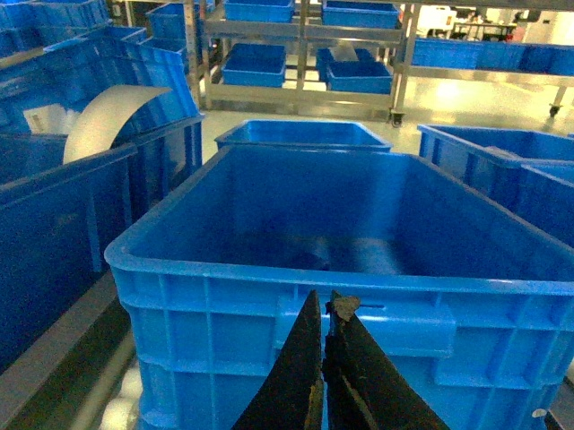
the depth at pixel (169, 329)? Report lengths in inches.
Somewhere near 8.6 in.
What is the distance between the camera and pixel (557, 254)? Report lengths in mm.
It's about 265 mm away.
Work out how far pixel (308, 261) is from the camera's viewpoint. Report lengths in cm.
Depth: 57.6 cm.
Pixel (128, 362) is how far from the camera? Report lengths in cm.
About 36.6 cm from the camera.
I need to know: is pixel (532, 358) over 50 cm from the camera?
no
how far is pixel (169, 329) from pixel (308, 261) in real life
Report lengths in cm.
Straight line: 37.0 cm.
